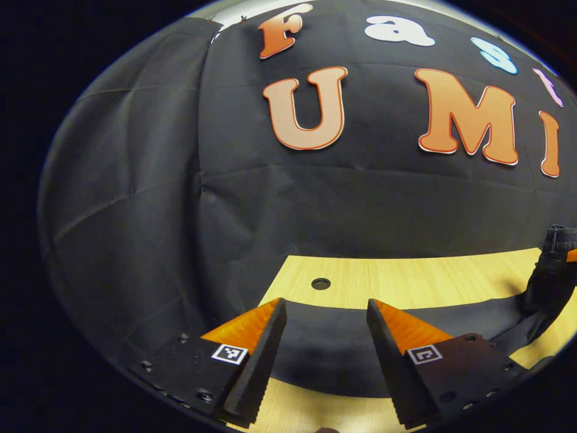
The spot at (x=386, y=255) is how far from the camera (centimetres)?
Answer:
approx. 58.0 cm
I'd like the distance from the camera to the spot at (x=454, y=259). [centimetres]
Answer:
approx. 46.2 cm
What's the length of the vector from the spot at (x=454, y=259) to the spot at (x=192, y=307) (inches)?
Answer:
approx. 39.6 in
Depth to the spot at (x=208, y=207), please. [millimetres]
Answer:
approx. 717 mm
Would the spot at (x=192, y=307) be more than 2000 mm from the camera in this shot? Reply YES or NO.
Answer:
NO
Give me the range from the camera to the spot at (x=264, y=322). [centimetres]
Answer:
approx. 12.0 cm
